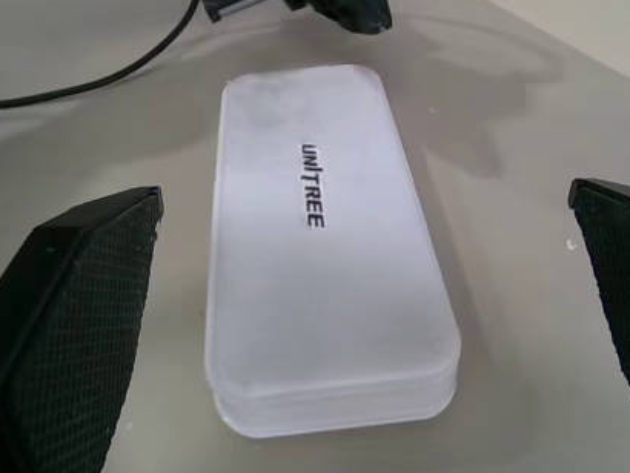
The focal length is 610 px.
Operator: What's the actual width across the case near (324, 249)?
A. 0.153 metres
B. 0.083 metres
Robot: B
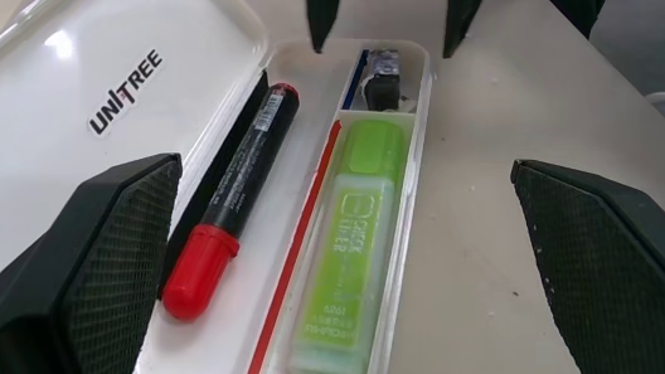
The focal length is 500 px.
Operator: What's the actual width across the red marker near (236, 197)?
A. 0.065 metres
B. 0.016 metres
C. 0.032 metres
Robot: B
